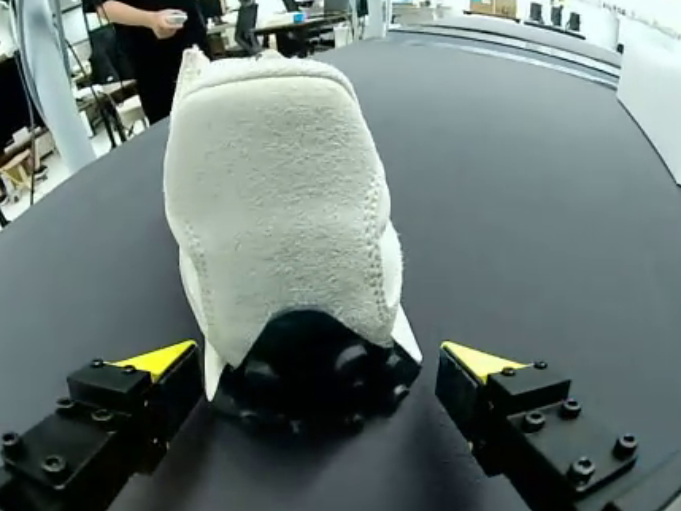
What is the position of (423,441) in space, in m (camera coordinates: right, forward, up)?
(0.033, 0.114, -0.073)

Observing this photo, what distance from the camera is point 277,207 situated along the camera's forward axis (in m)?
0.091

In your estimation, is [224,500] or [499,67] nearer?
[224,500]

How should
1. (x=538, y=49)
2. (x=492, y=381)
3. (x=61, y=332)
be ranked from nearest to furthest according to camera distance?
(x=492, y=381), (x=61, y=332), (x=538, y=49)

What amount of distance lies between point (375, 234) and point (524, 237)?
0.144 meters

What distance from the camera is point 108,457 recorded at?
0.162 ft

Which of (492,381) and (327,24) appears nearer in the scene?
(492,381)

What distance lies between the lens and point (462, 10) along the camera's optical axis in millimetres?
3137

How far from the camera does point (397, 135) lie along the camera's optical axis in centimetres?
30.4

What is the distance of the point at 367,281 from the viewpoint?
98mm

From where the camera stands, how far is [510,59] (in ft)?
2.022

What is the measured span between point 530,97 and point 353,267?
473 mm

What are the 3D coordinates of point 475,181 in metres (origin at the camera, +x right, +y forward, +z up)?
(0.105, 0.239, 0.055)

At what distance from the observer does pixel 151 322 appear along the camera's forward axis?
16.1 cm

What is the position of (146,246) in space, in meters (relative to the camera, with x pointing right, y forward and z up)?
(-0.136, 0.207, 0.004)

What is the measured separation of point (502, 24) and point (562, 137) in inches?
72.11

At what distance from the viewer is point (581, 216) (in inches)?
7.92

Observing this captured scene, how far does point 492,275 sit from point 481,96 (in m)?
0.340

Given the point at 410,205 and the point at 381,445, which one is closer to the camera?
the point at 381,445

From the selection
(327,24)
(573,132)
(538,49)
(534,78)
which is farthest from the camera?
(327,24)

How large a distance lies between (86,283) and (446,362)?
0.741ft

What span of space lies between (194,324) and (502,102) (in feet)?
1.439

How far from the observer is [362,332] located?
0.103m
